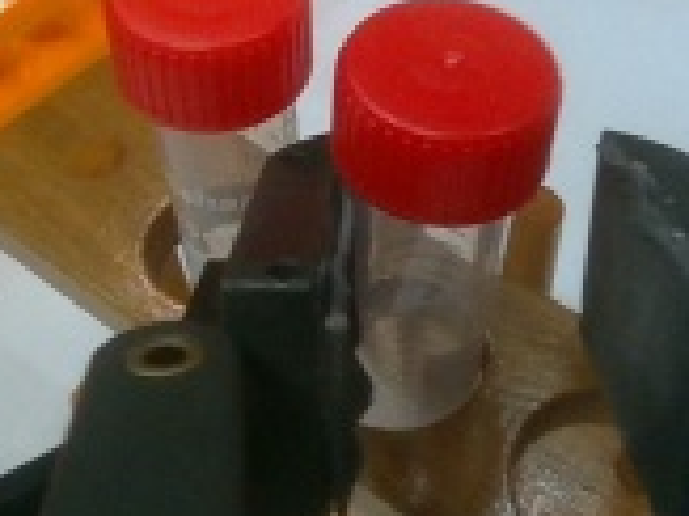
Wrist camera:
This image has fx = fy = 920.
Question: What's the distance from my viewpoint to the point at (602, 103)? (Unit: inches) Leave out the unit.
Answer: 10.1

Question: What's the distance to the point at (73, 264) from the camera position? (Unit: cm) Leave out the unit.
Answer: 12.9

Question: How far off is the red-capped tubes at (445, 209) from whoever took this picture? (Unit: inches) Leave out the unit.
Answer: 3.2

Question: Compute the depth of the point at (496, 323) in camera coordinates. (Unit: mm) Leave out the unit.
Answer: 117

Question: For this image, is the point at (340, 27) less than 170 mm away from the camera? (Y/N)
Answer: N.

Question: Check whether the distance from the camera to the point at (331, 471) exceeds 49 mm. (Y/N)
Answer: Y.

